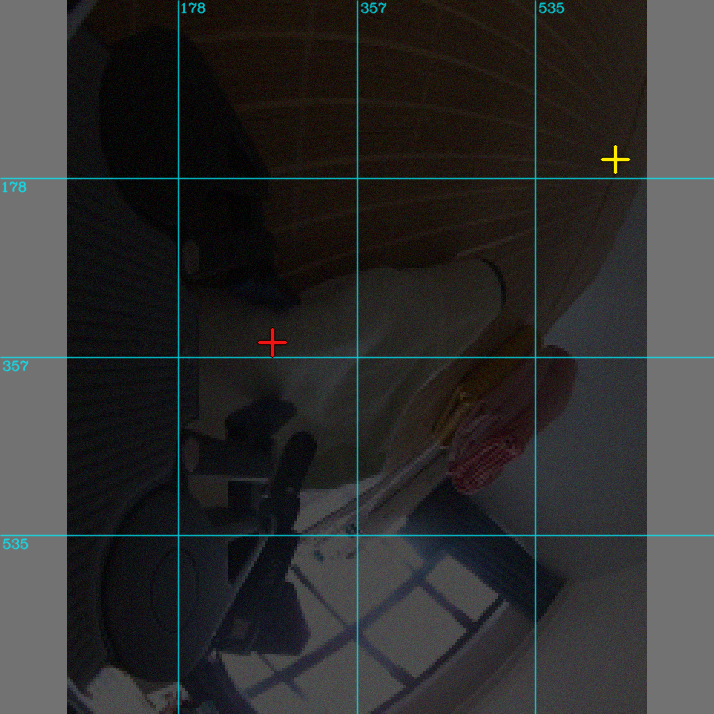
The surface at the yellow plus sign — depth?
about 0.395 metres
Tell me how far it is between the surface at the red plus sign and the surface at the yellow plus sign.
about 0.662 metres
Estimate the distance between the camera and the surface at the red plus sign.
about 0.128 metres
